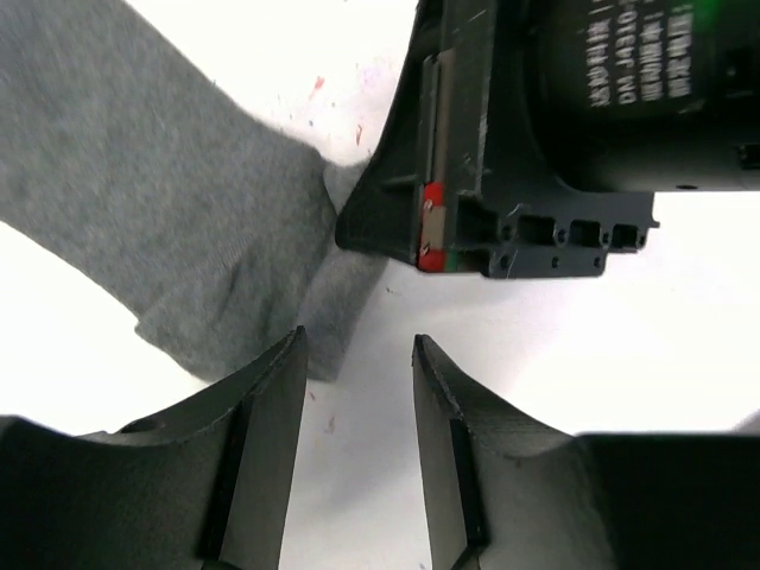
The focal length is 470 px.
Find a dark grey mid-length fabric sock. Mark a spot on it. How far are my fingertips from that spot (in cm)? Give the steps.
Where the fingertips would meet: at (359, 343), depth: about 14.9 cm
Dark grey mid-length fabric sock: at (188, 208), depth: about 18.0 cm
Forward = object depth - fingertip depth = 18.0 - 14.9 = 3.1 cm
Right of the fingertips: about -6.8 cm
Down from the fingertips: about -4.9 cm
Distance = sqrt(forward^2 + right^2 + down^2) = sqrt(3.1^2 + (-6.8)^2 + (-4.9)^2) = 8.9 cm
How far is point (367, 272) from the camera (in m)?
0.201
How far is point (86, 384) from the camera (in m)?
0.166
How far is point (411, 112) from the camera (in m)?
0.141
